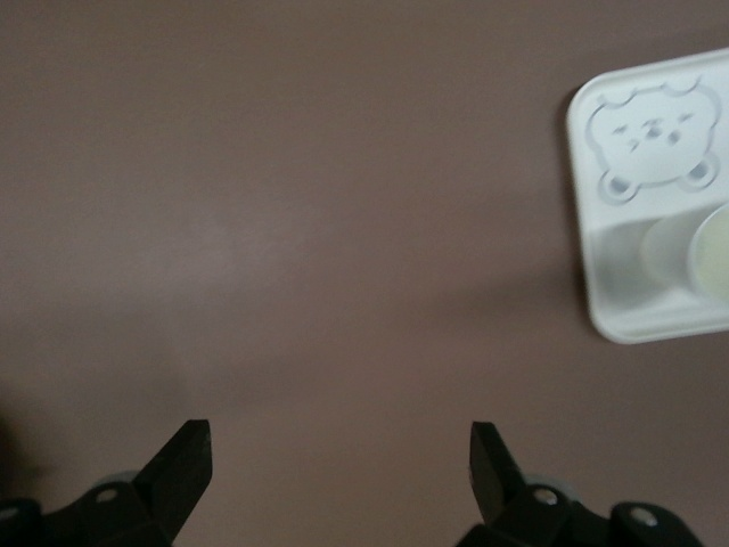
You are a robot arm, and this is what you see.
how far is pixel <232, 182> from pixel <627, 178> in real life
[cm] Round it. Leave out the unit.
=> 34
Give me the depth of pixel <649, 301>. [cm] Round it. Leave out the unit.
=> 37
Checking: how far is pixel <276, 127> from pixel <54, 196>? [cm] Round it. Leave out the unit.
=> 22
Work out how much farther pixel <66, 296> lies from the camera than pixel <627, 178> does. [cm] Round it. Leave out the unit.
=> 6
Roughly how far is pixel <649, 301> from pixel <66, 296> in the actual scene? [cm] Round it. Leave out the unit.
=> 53
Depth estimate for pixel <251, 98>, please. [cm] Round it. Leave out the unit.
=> 39
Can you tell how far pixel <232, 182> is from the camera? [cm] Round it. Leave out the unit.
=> 40
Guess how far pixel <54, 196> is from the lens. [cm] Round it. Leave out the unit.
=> 41
